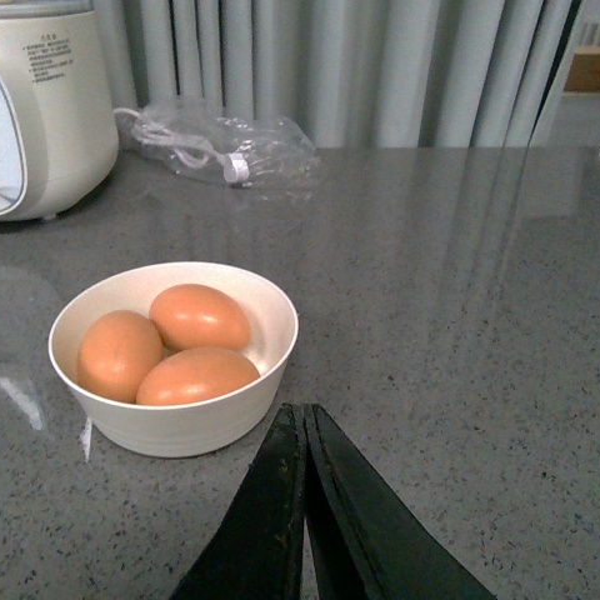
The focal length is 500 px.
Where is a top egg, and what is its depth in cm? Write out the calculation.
Position in the image: (195, 315)
Edge pixels: (150, 317), (246, 317)
Size in the image = 246 - 150 = 96 px
True size ≈ 5.1 cm
Distance from the camera = focal length × true size / size in the image = 500 × 5.1 / 96 = 26.6 cm
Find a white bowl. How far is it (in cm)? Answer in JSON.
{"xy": [190, 430], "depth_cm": 20.6}
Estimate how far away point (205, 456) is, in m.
0.231
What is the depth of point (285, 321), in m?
0.250
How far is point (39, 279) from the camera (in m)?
0.370
